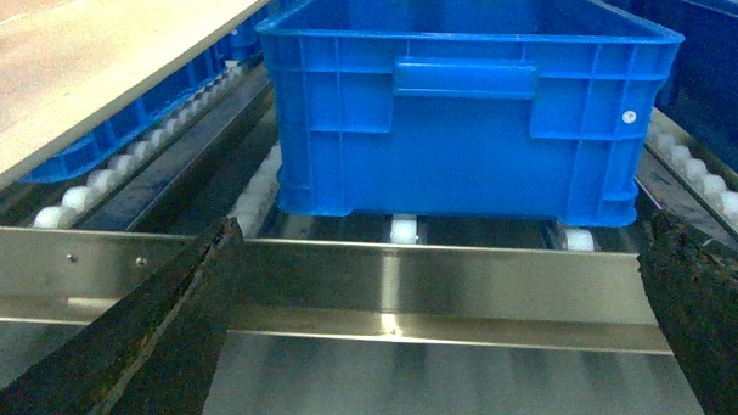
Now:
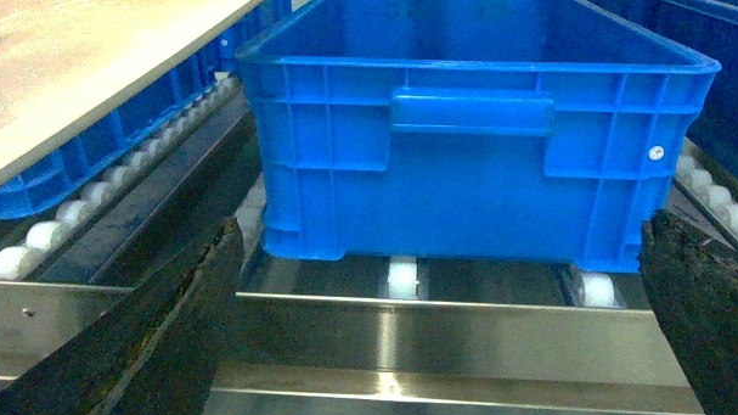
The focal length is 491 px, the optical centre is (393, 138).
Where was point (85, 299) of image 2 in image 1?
[122, 246]
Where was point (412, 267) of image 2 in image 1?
[413, 224]
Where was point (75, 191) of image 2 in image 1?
[104, 161]
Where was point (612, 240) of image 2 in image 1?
[591, 197]
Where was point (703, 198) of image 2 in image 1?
[680, 171]
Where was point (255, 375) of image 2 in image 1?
[272, 318]
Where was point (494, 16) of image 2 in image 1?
[490, 6]
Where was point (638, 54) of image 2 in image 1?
[617, 32]
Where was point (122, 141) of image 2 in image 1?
[143, 119]
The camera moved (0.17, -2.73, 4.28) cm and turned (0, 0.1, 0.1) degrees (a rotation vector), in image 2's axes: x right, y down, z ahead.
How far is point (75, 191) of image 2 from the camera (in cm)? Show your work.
Match in image 1: (104, 161)
Lens distortion: small
With the camera's turn undone = (104, 161) rotated by (0, -0.1, -0.1) degrees = (103, 162)
Parallax in y = 162 - 191 = -29 px
Pixels from centre = 162 - 138 = 24 px
Depth = (focal length * move down - pixels from centre * move ahead) / parallax = (491 * (-2.73) - 24 * 4.28) / (-29) = (-1340.43 - 102.72) / (-29) = -1443.15 / (-29) = 49.8 cm
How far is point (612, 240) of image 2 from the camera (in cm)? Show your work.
Match in image 1: (591, 197)
Lens distortion: small
With the camera's turn undone = (591, 197) rotated by (0, -0.1, -0.1) degrees = (590, 197)
Parallax in y = 197 - 240 = -43 px
Pixels from centre = 197 - 138 = 59 px
Depth = (focal length * move down - pixels from centre * move ahead) / parallax = (491 * (-2.73) - 59 * 4.28) / (-43) = (-1340.43 - 252.52) / (-43) = -1592.95 / (-43) = 37.0 cm
